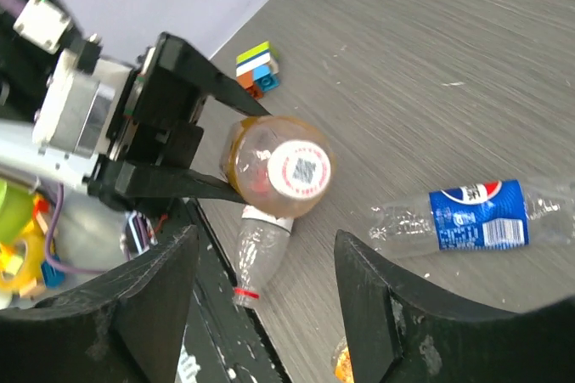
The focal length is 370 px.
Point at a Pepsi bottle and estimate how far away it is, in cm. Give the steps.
Position in the image: (505, 214)
Endpoints: (496, 182), (502, 249)
Size in pixels = √((502 - 496)² + (249 - 182)²) = 67 px
True size ≈ 6.3 cm
Distance from the camera = focal length · true size / size in pixels = 370 · 6.3 / 67 = 34.8 cm
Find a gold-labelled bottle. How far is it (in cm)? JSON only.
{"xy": [278, 159], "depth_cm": 18.7}
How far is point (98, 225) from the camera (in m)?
0.71
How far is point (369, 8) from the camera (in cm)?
57.5
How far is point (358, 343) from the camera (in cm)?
10.4
